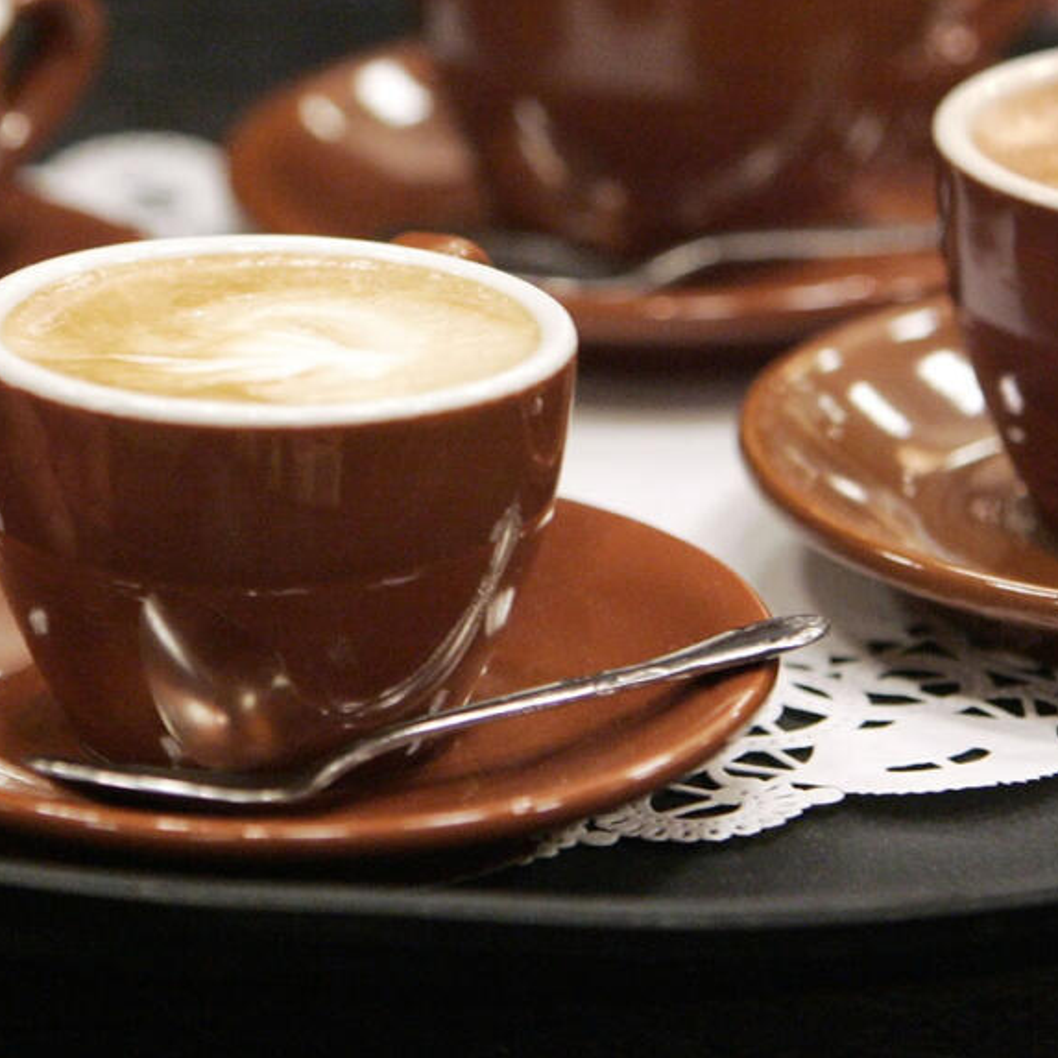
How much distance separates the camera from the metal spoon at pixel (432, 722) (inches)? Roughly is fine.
22 in
